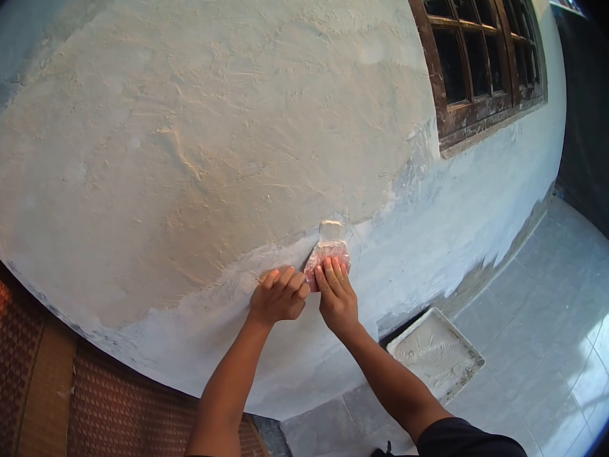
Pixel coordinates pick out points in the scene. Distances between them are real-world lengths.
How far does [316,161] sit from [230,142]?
5.18 inches

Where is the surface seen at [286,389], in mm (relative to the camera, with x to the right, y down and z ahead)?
(-63, 668, 826)

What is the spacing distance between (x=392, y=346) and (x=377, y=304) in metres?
0.328

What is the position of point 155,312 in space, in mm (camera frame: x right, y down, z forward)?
(-290, 164, 380)

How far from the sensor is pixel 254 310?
0.436 m

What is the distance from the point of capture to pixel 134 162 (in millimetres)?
244

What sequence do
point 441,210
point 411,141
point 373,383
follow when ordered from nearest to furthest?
1. point 373,383
2. point 411,141
3. point 441,210

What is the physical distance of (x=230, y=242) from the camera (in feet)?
1.209

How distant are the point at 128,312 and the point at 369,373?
0.475m

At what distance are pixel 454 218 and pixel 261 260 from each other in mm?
557

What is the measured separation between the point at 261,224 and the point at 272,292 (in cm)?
13.2

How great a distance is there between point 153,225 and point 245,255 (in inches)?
6.35

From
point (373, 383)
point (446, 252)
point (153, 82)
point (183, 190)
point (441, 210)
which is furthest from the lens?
point (446, 252)

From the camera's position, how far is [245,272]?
1.358 feet

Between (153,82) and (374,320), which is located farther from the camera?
(374,320)

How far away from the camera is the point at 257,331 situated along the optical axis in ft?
1.306

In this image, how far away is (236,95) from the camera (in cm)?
25.8

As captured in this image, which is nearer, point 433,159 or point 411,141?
point 411,141

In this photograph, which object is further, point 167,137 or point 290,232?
point 290,232

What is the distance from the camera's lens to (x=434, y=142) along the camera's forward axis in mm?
420

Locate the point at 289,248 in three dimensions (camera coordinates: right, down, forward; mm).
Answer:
(-27, 36, 425)

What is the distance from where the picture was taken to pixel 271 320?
0.427 m

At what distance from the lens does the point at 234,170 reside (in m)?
0.310
